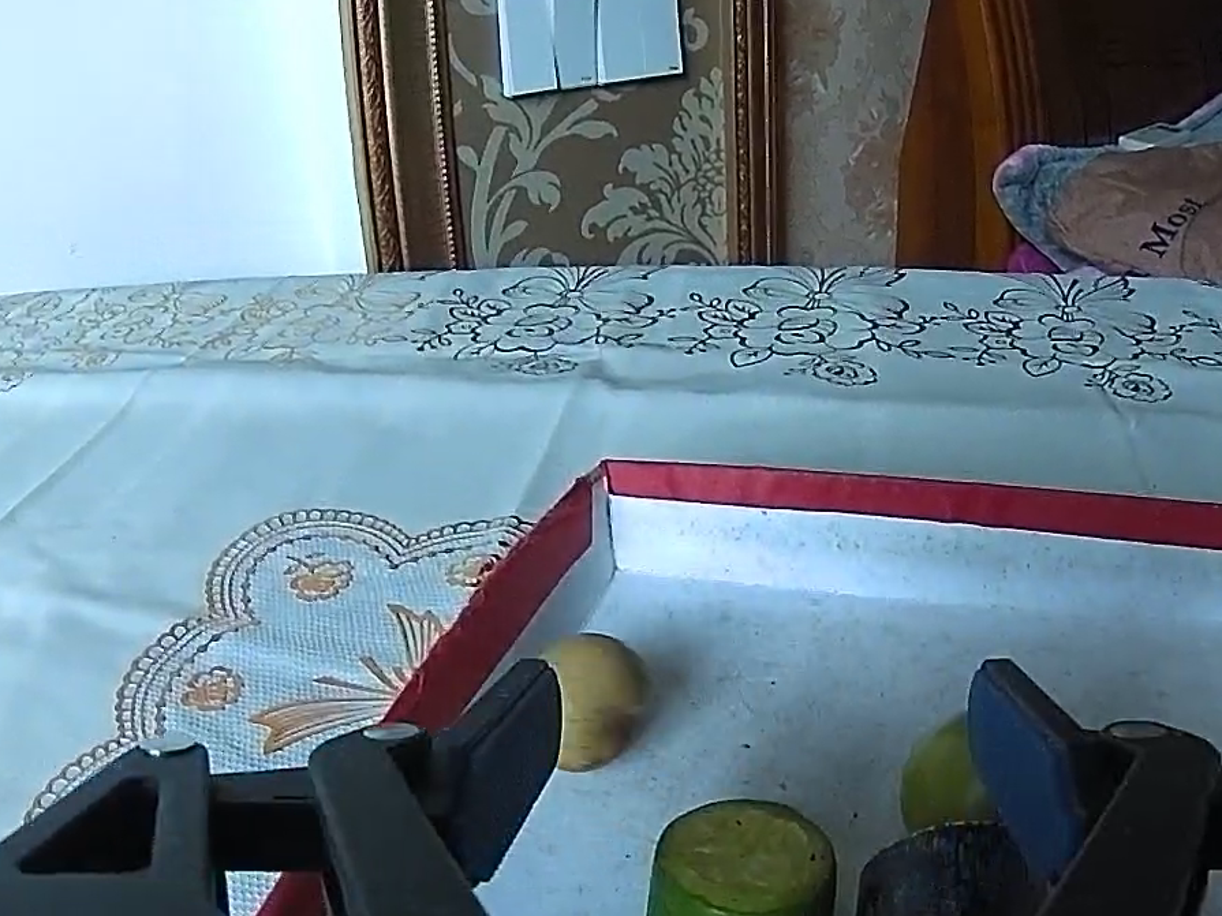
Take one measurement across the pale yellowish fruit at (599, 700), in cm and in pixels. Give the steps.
True size ≈ 2.9 cm
Edges: (591, 634), (607, 764)
Size in pixels = √((607 − 591)² + (764 − 634)²) = 131 px
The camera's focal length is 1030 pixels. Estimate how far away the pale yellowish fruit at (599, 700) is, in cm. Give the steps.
Depth = focal length × true size ÷ size in pixels = 1030 × 2.9 ÷ 131 = 22.8 cm
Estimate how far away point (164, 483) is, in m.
0.322
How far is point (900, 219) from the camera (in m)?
1.175
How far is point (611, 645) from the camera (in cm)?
22.3
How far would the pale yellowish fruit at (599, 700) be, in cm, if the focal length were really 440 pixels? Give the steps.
Depth = focal length × true size ÷ size in pixels = 440 × 2.9 ÷ 131 = 9.7 cm
